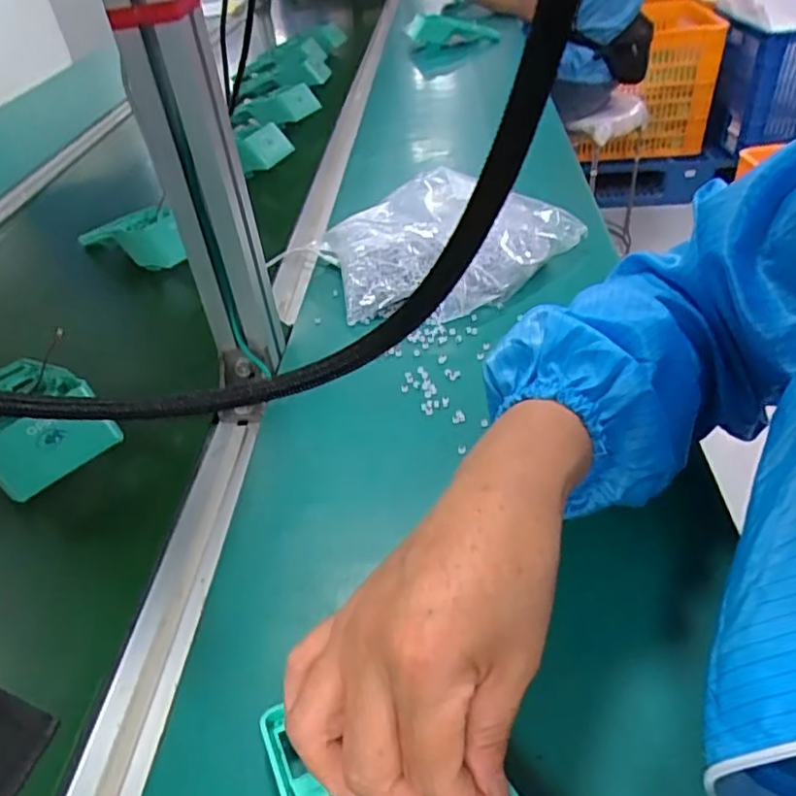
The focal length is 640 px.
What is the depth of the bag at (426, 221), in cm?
61.1
